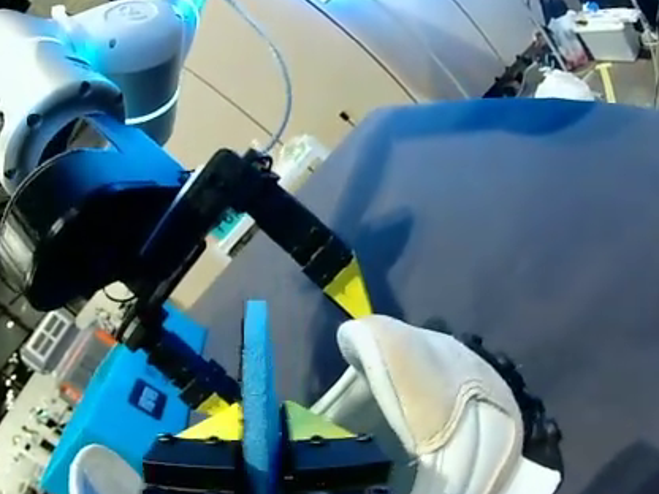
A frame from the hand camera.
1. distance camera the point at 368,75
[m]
1.838
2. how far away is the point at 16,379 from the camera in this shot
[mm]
4376
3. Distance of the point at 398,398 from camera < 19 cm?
yep
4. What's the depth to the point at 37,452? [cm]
417.7
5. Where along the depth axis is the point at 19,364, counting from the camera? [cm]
449.8
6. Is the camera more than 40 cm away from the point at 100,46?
nope
